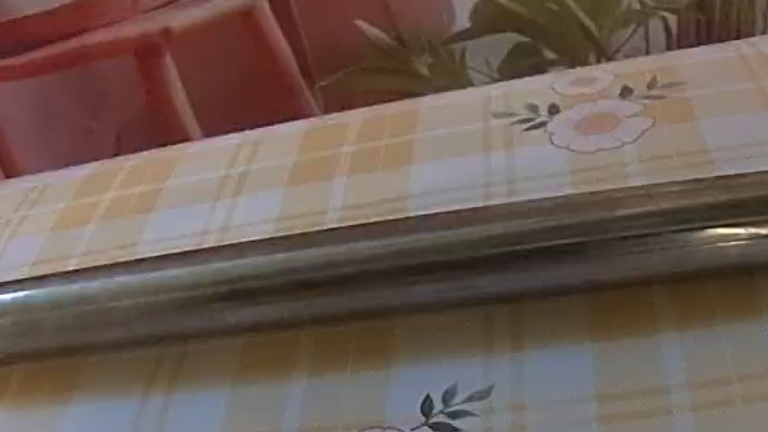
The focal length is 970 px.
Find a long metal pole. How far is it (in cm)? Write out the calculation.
Pixel: (576, 242)
Endpoints: (394, 219), (405, 311)
Span in the image = √((405 − 394)² + (311 − 219)²) = 93 px
Physical span ≈ 2.6 cm
Distance = focal length × physical span / span in the image = 970 × 2.6 / 93 = 27.1 cm
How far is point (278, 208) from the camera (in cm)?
35.1
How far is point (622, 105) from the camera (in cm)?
33.3
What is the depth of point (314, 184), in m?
0.359
